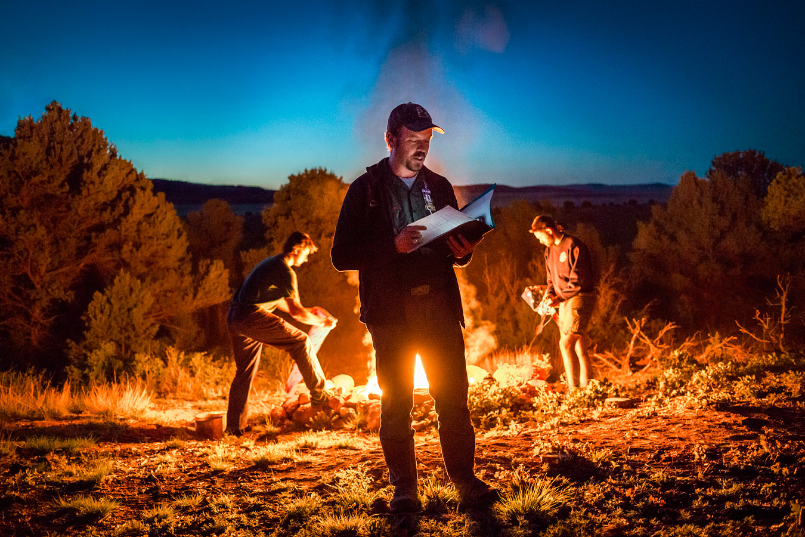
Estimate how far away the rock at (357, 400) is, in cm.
622.9
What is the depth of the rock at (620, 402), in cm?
546.5
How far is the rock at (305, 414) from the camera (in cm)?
607.4
